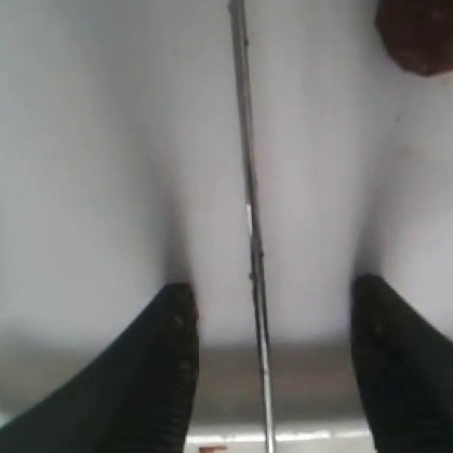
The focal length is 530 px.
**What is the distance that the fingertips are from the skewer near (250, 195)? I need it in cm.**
approx. 2.9 cm

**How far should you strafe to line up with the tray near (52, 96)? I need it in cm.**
left 4.7 cm

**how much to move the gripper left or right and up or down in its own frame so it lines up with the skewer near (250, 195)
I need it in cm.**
left 0.5 cm, up 2.7 cm

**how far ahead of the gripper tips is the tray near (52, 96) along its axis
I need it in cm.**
approx. 1.2 cm

